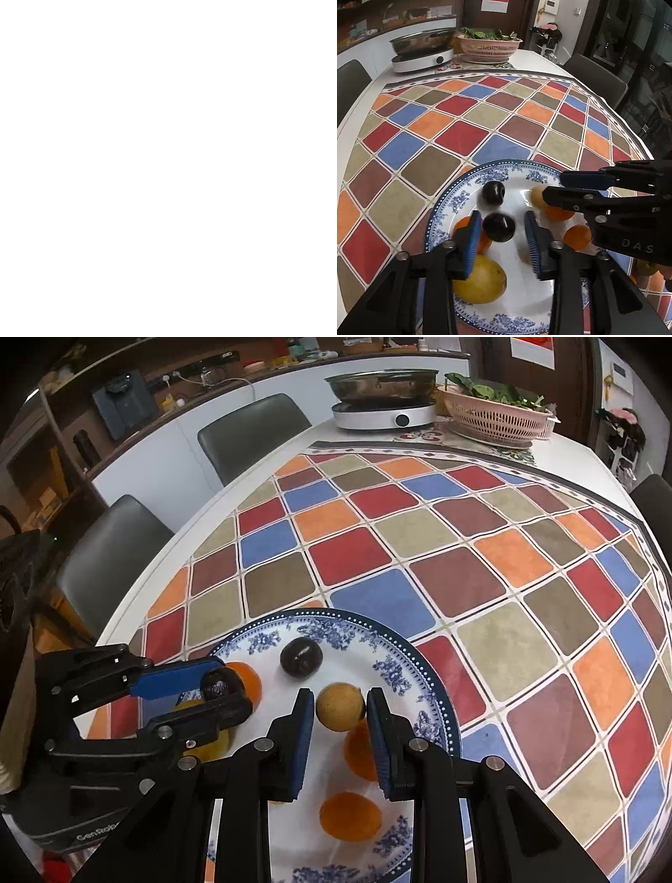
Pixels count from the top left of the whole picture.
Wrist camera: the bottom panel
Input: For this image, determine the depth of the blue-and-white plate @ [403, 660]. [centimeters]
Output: 16.8 cm.
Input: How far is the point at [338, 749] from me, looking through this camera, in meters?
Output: Its depth is about 0.156 m.
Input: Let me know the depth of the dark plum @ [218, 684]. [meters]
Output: Estimated at 0.131 m.
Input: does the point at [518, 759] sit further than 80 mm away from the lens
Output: yep
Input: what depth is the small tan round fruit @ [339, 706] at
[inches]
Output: Around 4.5 in.
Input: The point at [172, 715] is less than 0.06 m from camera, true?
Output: nope
